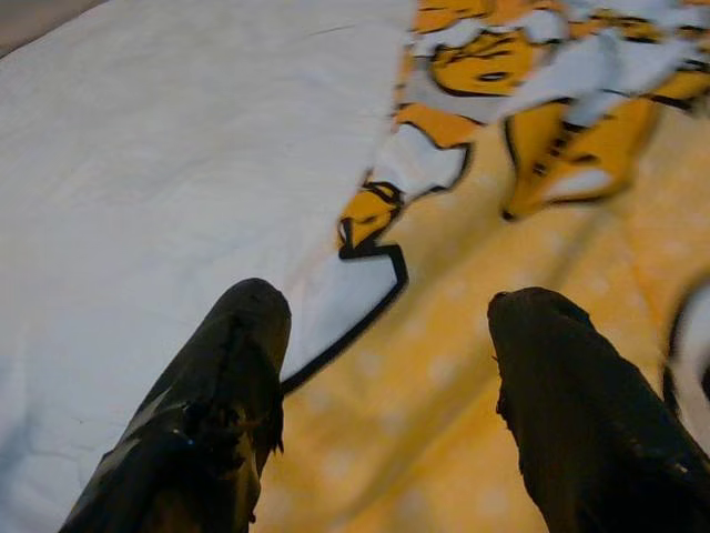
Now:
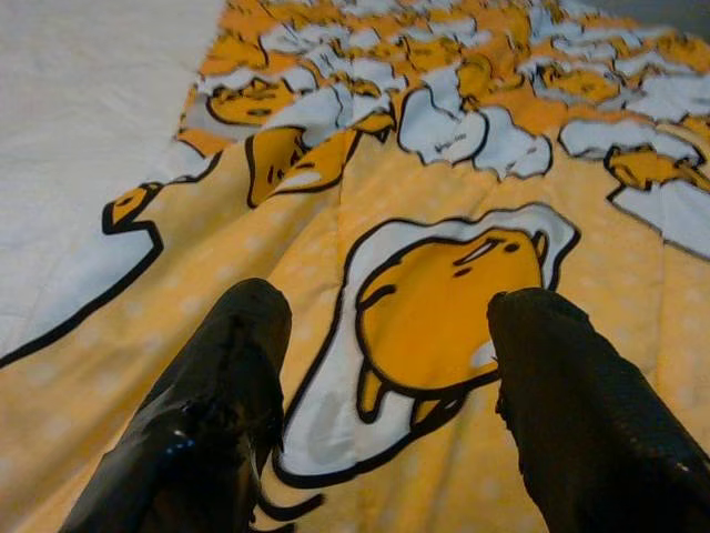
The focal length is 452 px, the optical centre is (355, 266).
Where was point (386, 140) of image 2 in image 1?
[696, 111]
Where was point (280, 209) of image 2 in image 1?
[554, 231]
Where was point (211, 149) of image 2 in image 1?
[444, 134]
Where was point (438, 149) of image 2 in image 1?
out of view
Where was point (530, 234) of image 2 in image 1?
out of view
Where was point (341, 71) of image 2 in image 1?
[599, 9]
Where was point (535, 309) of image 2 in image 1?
on the gripper
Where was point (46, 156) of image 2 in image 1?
[262, 140]
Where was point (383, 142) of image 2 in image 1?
[692, 116]
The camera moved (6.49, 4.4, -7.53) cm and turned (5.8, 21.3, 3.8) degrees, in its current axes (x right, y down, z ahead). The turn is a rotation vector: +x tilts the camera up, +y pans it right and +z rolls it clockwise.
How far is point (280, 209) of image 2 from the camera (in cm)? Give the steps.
Same point in image 1: (554, 231)
Lens distortion: small
With the camera's turn undone = (554, 231) rotated by (-5.8, -21.3, -3.8) degrees = (373, 272)
Shift in x = 373 - 280 = 93 px
Pixels from centre = 373 - 355 = 18 px
Depth = (focal length * move right - pixels from centre * move ahead) / shift = (452 * 6.49 - 18 * (-7.53)) / 93 = (2933.48 - (-135.54)) / 93 = 3069.02 / 93 = 33.0 cm
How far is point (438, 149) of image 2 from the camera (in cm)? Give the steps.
Same point in image 1: out of view, so can't triangulate
Estimated depth ~ 44.4 cm
